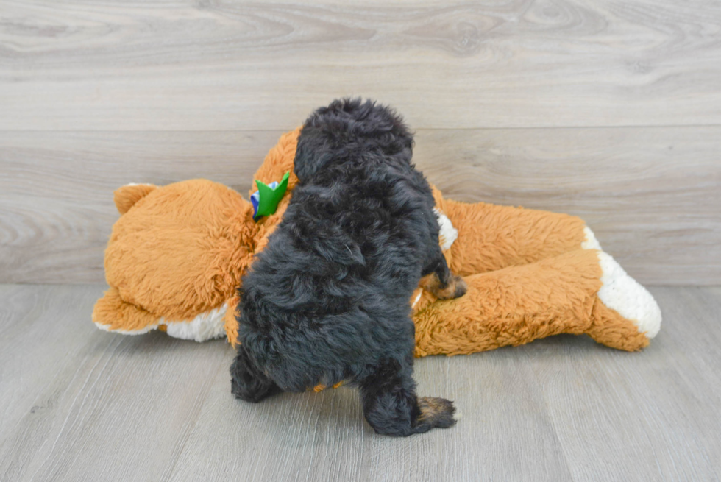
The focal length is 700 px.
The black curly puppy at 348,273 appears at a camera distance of 26.3 inches.
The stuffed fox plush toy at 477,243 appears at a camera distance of 35.7 inches.
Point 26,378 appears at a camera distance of 33.0 inches.
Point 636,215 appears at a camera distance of 37.9 inches.
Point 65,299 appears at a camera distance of 40.4 inches.
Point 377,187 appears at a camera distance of 28.2 inches.
